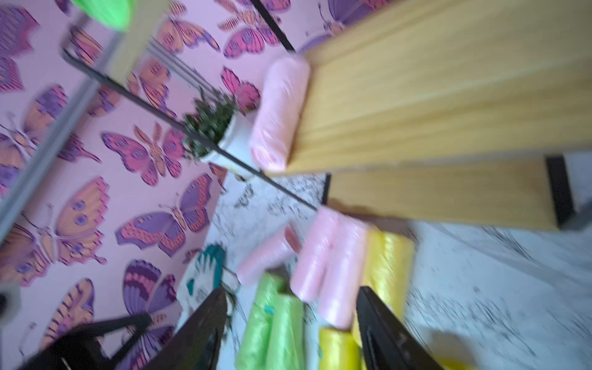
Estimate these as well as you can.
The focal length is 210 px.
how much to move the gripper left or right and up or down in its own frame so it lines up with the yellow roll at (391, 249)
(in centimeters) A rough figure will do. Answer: 13 centimeters right, 10 centimeters down
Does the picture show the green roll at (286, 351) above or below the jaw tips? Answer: Below
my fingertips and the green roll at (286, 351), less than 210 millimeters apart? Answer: No
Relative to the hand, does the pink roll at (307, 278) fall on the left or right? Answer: Right
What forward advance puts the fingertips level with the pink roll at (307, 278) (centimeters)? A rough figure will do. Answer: Approximately 17 centimeters
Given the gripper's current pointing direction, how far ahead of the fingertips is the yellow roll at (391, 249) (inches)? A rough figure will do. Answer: Approximately 5 inches
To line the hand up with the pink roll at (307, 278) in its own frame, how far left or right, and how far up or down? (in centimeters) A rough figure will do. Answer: 2 centimeters right, 19 centimeters down
